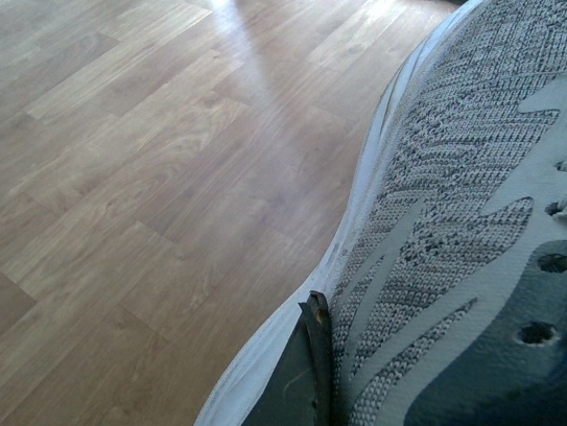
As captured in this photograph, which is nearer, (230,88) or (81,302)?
(81,302)

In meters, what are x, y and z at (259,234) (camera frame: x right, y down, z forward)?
(-0.039, 0.035, 0.691)

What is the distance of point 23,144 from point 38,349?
0.480 metres

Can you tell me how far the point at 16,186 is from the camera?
0.812m

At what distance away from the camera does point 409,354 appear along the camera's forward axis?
0.221ft

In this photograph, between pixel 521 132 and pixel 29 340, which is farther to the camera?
pixel 29 340

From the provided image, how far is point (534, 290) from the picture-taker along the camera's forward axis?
6.2cm

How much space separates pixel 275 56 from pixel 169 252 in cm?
56.2

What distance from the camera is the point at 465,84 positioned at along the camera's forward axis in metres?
0.118

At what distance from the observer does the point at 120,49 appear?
1.069 metres

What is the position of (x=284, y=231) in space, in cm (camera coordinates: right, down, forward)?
(0.2, 3.0, 69.1)

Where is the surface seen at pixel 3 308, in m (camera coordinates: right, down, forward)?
(-0.436, 0.149, 0.652)

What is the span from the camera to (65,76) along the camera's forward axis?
101.8 cm

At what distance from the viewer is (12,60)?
108.9cm

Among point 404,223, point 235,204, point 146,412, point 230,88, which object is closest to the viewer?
point 404,223

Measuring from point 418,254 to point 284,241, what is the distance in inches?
23.49

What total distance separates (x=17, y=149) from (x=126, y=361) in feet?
1.847

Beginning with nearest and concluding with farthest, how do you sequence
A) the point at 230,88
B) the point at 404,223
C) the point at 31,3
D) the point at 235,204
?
1. the point at 404,223
2. the point at 235,204
3. the point at 230,88
4. the point at 31,3

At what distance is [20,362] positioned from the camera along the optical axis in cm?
59.8

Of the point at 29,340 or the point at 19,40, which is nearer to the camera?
the point at 29,340

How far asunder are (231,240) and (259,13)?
2.413ft

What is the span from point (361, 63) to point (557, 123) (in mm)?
929

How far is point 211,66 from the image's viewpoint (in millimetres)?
994
